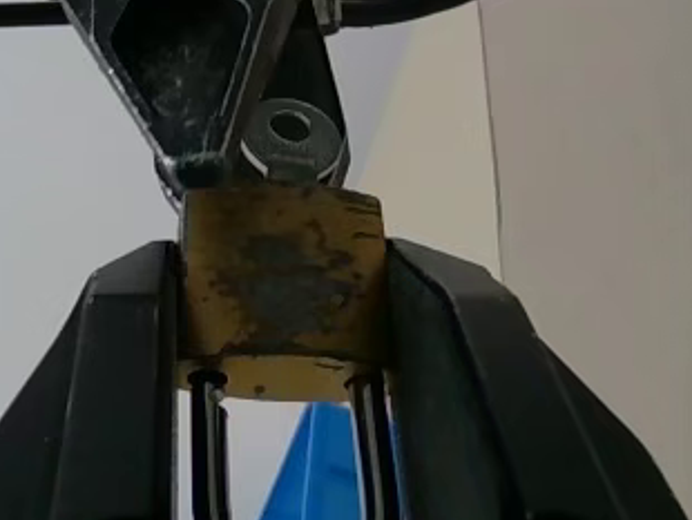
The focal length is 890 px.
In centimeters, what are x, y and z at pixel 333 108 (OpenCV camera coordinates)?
(-0.2, -1.9, 10.8)

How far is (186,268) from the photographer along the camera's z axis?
9.2cm

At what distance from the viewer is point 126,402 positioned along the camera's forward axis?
0.067m

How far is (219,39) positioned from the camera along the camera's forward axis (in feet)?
0.307

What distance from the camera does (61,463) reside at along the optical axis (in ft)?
0.202

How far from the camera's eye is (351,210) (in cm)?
10.1

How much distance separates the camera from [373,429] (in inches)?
3.78

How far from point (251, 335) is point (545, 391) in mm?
31

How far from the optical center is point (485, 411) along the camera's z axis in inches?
2.75

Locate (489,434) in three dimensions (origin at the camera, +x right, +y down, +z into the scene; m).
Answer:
(0.010, 0.013, 0.069)

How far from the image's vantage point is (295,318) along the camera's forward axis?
0.307ft

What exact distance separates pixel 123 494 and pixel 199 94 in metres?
0.049

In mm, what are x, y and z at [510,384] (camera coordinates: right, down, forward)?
(13, 10, 72)

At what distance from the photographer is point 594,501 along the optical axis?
0.067 m

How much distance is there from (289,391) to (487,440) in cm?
3.6

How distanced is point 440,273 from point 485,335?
0.015 metres
